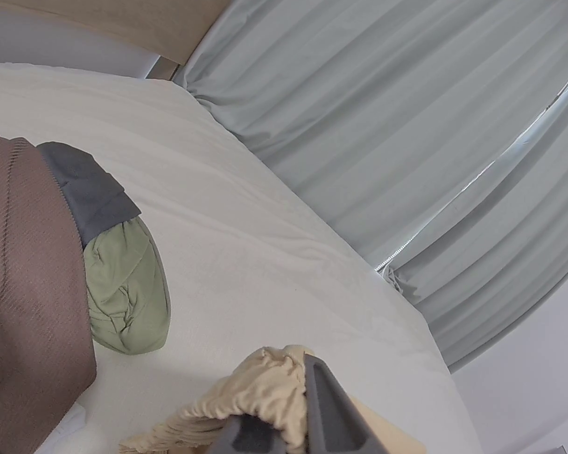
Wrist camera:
Query: How far is pixel <434, 49> located from pixel <510, 213>, in centimeters?
Result: 97.4 centimeters.
Query: If I'm looking through this camera, how far away is pixel <510, 213>, in centimeters?
Result: 105.5 centimeters.
Query: Which one is more distant from the lens: pixel <143, 207> or pixel <430, 243>?
Result: Pixel <430, 243>.
Query: What depth does the camera see pixel <434, 49> at, in centimeters?
Result: 81.8 centimeters.
Query: What's the straight distance from pixel <356, 171> over to pixel <430, 243>, in centimeters?
Result: 60.7 centimeters.
